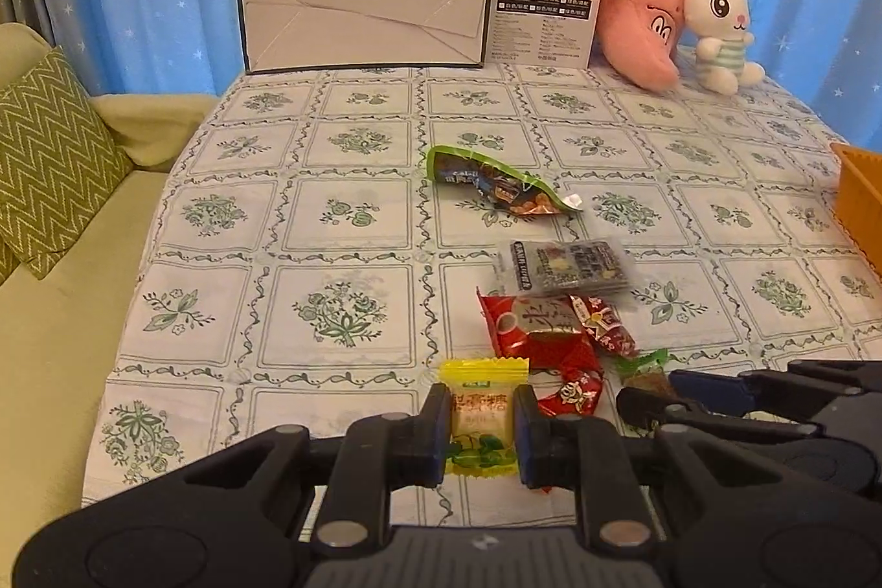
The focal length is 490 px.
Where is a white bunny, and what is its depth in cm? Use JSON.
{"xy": [717, 15], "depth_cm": 48.0}
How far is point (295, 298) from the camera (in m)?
0.26
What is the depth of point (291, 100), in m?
0.42
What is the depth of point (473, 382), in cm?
15.4
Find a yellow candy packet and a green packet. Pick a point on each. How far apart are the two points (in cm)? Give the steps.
Yellow candy packet: at (480, 449), depth ≈ 14.0 cm
Green packet: at (505, 185), depth ≈ 32.1 cm
Gap in the image plane ≈ 11.5 cm
Depth gap = 32.1 - 14.0 = 18.1 cm
Distance = sqrt(gap in the image plane^2 + depth gap^2) = sqrt(11.5^2 + 18.1^2) = 21.4 cm
